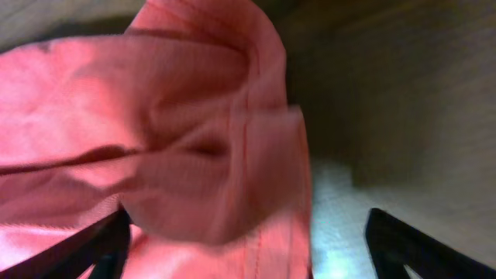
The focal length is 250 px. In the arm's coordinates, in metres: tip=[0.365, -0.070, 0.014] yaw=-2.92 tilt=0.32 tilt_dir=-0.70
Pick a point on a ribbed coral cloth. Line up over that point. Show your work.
Ribbed coral cloth: pixel (150, 125)
Going straight down, the gripper lands at: (245, 229)
Gap right in the image ~ -0.041 m
Gap up in the image ~ 0.038 m
Image right, in the arm's axes = (cos(yaw), sin(yaw)) = (cos(-2.92), sin(-2.92)) = (-0.976, -0.220)
Image up, in the arm's axes = (-sin(yaw), cos(yaw)) = (0.220, -0.976)
Move = gap right * image right + gap up * image up = -0.041 * (-0.976, -0.220) + 0.038 * (0.220, -0.976) = (0.048, -0.028) m
Target = tip + move = (0.365, -0.070) + (0.048, -0.028) = (0.413, -0.098) m
Length of the move = sqrt(0.048**2 + (-0.028)**2) = 0.056 m
Lined up already (within 0.02 m)? 0.056 >= 0.02, so no
